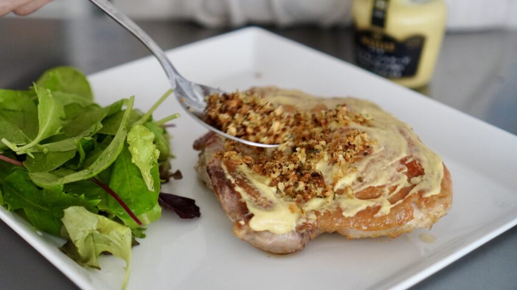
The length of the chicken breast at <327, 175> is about 11.9 cm.
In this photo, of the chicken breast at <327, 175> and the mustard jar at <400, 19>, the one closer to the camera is the chicken breast.
